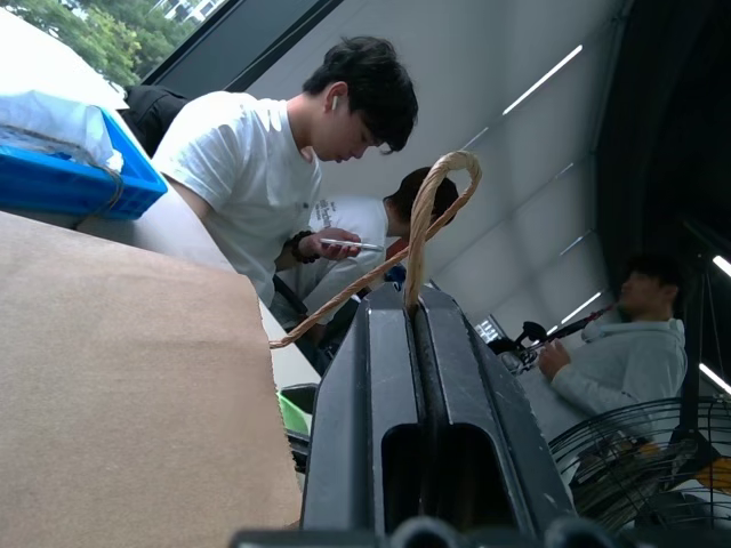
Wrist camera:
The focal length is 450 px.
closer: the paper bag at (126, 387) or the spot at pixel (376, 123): the paper bag at (126, 387)
